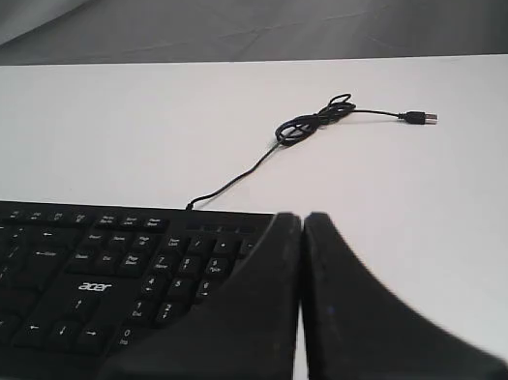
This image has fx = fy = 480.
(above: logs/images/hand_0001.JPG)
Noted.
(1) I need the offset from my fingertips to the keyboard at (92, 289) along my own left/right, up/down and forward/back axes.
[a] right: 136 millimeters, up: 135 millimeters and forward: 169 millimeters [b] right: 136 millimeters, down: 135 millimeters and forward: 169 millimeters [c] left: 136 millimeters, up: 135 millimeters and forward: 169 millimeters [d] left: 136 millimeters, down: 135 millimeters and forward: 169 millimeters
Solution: [d]
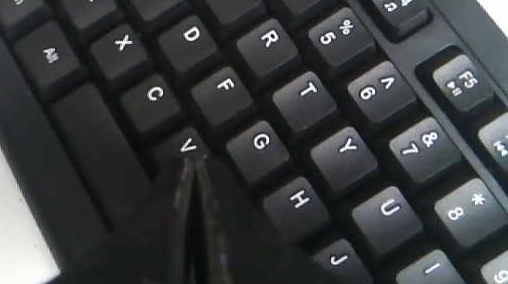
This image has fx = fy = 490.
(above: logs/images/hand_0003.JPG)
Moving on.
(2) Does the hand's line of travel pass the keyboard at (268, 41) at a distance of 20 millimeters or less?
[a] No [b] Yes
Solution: [a]
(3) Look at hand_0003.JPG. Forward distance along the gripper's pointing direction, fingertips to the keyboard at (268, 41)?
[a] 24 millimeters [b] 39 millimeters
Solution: [b]
